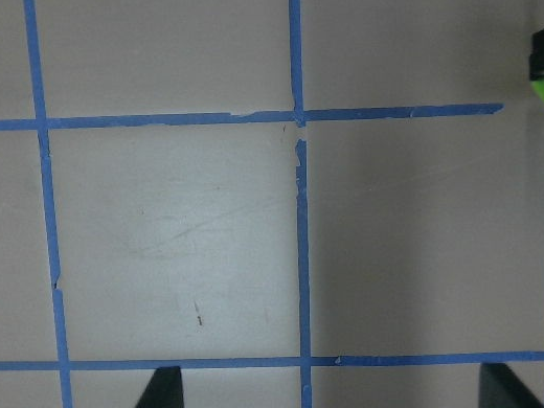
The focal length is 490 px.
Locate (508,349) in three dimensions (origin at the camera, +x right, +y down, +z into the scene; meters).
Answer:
(0.230, 0.142, 0.463)

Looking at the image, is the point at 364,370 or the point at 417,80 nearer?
the point at 417,80

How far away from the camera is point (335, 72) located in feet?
1.424

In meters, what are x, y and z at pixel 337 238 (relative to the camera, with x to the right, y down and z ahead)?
(0.062, 0.032, 0.456)

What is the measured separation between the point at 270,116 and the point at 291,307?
18.2cm

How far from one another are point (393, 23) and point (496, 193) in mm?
181

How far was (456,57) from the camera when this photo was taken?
425mm

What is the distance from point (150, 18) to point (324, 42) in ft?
0.516

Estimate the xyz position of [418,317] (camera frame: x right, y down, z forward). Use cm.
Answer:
(14.2, 10.9, 46.3)

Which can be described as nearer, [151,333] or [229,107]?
[229,107]

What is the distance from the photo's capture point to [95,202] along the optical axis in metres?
0.464

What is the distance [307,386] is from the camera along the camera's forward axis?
480 mm

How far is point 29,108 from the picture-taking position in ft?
1.490

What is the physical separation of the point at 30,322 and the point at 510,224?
470mm

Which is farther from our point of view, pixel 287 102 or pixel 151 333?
pixel 151 333

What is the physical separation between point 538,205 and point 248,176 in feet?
0.886

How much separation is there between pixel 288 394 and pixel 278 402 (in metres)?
0.012

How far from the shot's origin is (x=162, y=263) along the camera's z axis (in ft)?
1.540

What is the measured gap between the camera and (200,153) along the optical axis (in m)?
0.452

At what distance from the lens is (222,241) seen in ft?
1.519

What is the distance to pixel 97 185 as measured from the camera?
461mm
